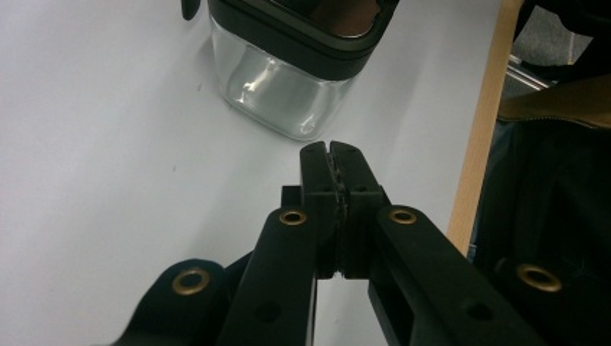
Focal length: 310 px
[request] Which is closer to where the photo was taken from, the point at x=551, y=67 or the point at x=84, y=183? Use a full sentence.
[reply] Of the point at x=551, y=67 and the point at x=84, y=183, the one in front from the camera's view is the point at x=84, y=183.
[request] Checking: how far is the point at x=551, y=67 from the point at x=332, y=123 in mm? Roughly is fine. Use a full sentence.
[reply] The distance of the point at x=551, y=67 from the point at x=332, y=123 is about 1318 mm.
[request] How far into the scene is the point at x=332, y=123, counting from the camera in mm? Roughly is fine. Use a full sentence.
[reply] The depth of the point at x=332, y=123 is 201 mm.
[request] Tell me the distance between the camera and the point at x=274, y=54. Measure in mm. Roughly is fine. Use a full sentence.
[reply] The point at x=274, y=54 has a depth from the camera of 126 mm.
